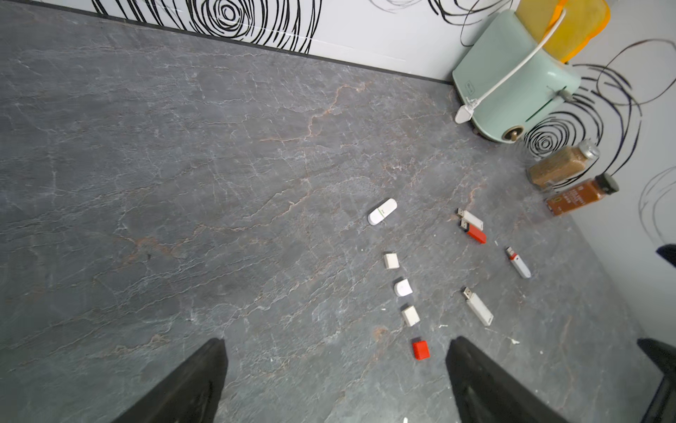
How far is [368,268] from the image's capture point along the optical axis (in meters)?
0.30

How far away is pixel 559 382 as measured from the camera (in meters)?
0.35

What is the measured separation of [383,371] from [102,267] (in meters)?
0.28

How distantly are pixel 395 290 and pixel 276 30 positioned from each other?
0.45 meters

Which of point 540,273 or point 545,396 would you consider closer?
point 545,396

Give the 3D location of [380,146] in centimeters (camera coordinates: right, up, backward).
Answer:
(7.7, 10.8, -40.9)

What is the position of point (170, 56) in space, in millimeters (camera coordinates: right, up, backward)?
(-219, 196, -313)

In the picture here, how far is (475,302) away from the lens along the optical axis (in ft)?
1.12

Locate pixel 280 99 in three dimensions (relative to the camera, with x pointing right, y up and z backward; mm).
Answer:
(-84, 163, -361)

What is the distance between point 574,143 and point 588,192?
19.7cm

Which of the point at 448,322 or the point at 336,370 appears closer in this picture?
the point at 336,370

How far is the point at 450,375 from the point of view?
0.09 m

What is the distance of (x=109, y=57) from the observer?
279 mm

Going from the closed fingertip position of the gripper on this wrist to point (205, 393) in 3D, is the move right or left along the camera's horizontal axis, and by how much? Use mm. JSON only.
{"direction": "left", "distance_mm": 45}

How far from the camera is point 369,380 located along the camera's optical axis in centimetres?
25.0

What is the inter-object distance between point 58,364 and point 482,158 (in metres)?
0.67

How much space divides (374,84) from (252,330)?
18.03 inches

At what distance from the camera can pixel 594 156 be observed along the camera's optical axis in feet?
1.59

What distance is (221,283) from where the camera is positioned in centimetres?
23.2

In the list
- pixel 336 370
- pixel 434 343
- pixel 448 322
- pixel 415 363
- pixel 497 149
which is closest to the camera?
pixel 336 370

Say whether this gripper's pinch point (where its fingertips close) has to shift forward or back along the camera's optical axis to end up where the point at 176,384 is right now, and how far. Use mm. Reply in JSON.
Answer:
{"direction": "back", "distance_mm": 26}

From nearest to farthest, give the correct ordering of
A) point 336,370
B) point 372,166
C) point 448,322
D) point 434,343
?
point 336,370, point 434,343, point 448,322, point 372,166

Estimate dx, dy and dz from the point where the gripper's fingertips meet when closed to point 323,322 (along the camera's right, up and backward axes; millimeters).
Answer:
(-13, -59, -161)

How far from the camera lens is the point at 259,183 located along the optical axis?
0.29 meters

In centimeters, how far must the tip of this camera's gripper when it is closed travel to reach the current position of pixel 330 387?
17.7

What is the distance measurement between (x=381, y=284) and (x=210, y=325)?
193mm

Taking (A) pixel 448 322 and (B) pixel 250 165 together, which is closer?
(B) pixel 250 165
